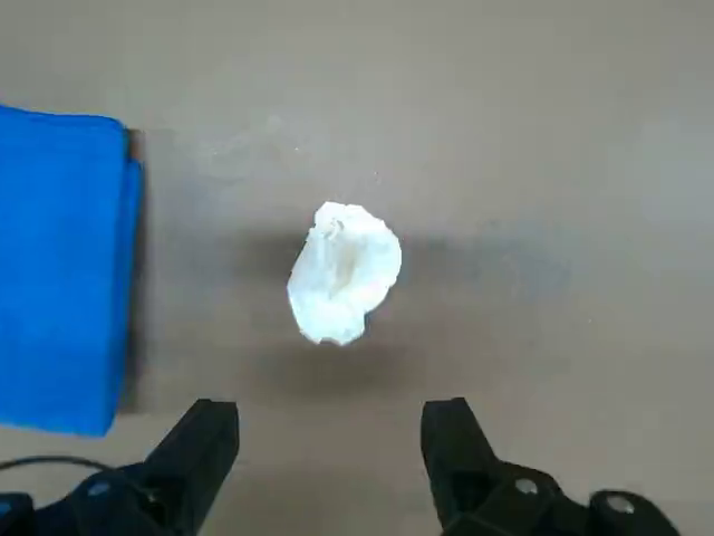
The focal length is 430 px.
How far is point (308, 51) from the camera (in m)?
0.259
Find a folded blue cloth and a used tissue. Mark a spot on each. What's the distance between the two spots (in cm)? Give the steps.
Folded blue cloth: at (60, 268), depth ≈ 23.9 cm
Used tissue: at (343, 273), depth ≈ 25.6 cm
Offset across the image ≈ 15.7 cm
Depth offset = 25.6 - 23.9 = 1.7 cm
Total distance = sqrt(offset across the image^2 + depth offset^2) = sqrt(15.7^2 + 1.7^2) = 15.8 cm
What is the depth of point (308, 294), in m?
0.253
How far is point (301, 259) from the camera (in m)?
0.259
